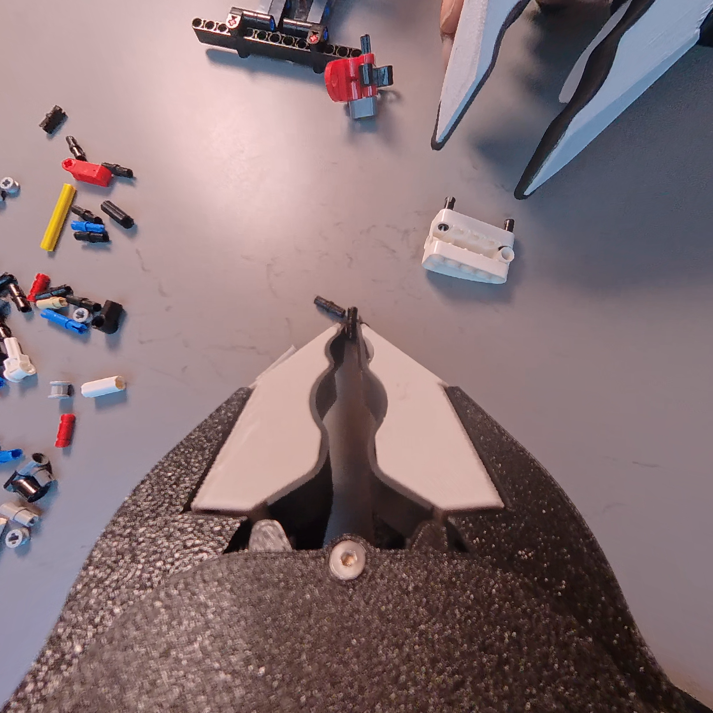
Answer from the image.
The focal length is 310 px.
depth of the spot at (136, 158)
about 0.182 m

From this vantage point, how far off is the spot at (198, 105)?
about 0.188 m

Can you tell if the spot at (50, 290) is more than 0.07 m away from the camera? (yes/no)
yes

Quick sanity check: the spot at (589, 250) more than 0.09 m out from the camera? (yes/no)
yes

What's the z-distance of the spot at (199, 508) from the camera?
about 0.063 m

